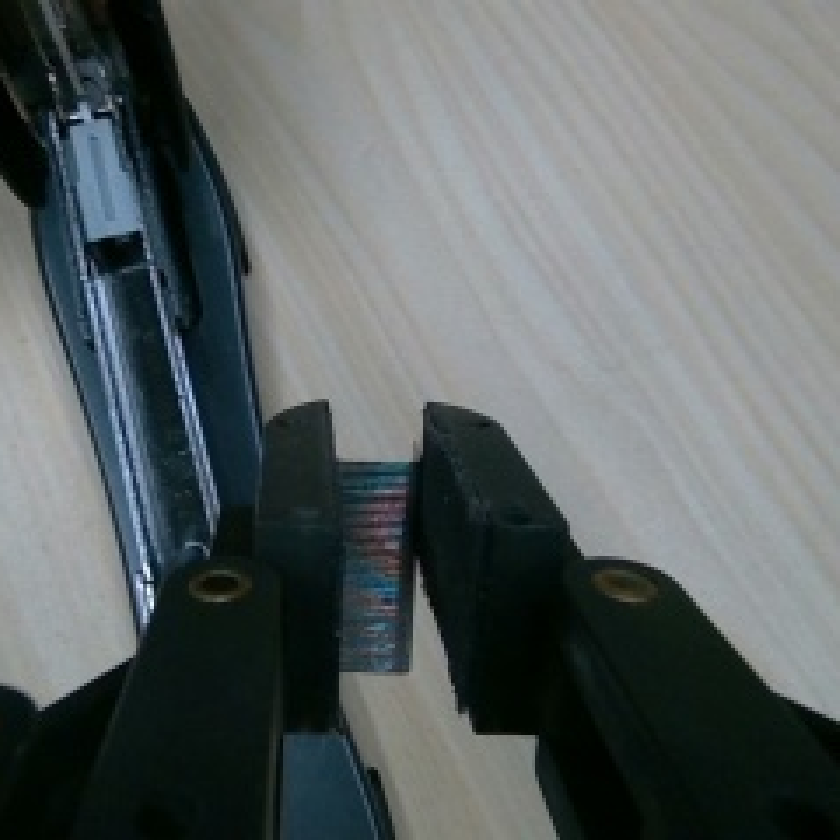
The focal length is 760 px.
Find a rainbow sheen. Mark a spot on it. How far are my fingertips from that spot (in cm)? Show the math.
Where the fingertips would meet: at (370, 463), depth ≈ 11.2 cm
Rainbow sheen: at (376, 565), depth ≈ 9.8 cm
Ahead = object depth − fingertip depth = 9.8 − 11.2 = -1.4 cm
Right of the fingertips ≈ 0.0 cm
Down from the fingertips ≈ 1.2 cm
Total distance = √(ahead² + right² + down²) = √((-1.4)² + 0.0² + 1.2²) = 1.8 cm
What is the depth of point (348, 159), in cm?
21.3
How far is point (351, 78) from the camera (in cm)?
21.9
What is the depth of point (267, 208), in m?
0.21
